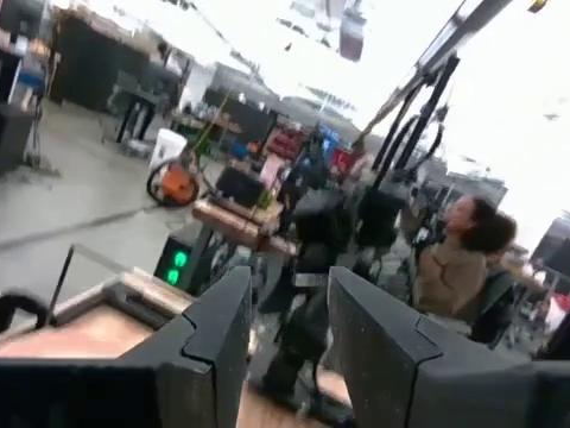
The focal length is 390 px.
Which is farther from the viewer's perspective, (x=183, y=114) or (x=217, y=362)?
(x=183, y=114)

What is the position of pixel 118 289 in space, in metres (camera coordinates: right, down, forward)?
(-0.339, 0.153, 0.756)

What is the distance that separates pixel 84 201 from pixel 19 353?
3.656 meters

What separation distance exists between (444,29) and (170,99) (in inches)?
151.05

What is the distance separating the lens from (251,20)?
525.0 centimetres

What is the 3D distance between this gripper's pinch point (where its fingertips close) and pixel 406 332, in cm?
4.5

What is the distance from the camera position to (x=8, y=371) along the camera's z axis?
1.28 inches

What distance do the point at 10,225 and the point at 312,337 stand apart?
287.1 cm

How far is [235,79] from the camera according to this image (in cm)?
538.5

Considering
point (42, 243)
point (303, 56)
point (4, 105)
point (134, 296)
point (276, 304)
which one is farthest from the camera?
point (303, 56)

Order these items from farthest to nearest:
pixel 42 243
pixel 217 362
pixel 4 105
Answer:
pixel 4 105, pixel 42 243, pixel 217 362

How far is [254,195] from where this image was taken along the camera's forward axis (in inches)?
86.36

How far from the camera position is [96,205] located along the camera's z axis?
3.714 m

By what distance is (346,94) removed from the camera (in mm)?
5235

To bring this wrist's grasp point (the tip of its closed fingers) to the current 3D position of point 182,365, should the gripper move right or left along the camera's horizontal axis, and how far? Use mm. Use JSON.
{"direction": "left", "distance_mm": 18}

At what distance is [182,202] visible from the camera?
190.98 inches

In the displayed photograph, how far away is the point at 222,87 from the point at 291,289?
212.31 inches

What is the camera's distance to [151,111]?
549.7 cm

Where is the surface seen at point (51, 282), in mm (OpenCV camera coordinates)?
(-1440, 421, 2264)

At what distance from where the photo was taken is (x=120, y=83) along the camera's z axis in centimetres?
542.9

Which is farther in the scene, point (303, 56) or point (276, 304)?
point (303, 56)

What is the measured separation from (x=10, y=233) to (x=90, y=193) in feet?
4.623

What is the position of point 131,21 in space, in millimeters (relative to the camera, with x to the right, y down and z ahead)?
(-2185, -2722, 5307)

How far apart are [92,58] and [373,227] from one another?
6.177 metres

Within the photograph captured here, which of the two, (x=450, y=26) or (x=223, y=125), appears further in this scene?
(x=223, y=125)

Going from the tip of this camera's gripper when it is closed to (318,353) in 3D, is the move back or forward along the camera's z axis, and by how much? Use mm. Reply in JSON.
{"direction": "forward", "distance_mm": 556}

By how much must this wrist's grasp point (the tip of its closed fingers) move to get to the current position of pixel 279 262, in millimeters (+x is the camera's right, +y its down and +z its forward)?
(-9, 30, 293)
